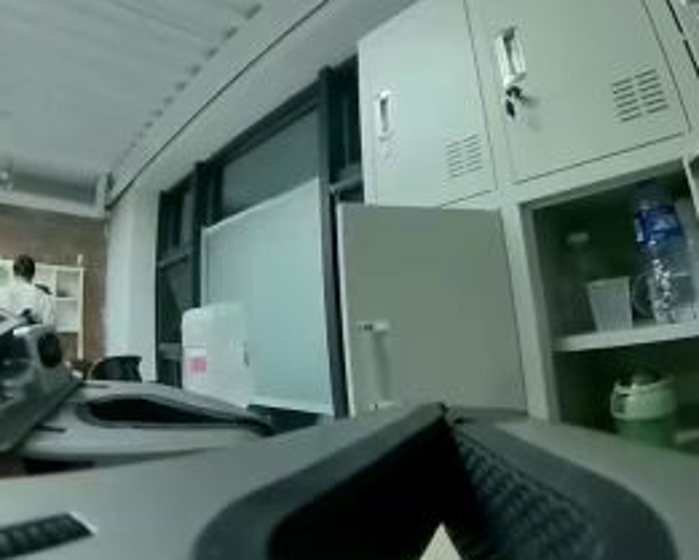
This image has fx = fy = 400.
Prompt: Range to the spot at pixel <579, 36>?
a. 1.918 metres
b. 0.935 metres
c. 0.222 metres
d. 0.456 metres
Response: d

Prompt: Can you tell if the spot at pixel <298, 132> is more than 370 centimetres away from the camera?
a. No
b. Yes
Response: a

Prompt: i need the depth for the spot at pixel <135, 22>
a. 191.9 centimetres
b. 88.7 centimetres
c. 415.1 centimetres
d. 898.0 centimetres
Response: a

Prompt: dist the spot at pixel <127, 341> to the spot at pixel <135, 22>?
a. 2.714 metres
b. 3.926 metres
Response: a

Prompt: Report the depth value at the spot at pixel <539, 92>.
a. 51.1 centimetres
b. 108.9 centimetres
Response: a

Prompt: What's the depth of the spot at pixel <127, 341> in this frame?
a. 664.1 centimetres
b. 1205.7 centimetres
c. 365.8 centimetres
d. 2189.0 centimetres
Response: c

